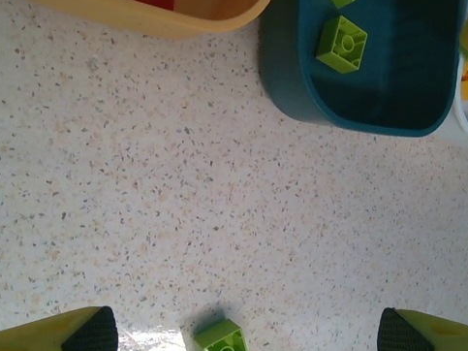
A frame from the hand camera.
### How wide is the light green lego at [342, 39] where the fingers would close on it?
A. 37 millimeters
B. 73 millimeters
A.

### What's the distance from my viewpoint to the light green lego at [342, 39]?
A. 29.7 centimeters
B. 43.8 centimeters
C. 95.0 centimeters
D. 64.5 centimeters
A.

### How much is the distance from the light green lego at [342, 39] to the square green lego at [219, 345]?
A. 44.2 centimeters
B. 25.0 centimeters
B.

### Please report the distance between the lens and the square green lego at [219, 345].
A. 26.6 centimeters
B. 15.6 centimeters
A.

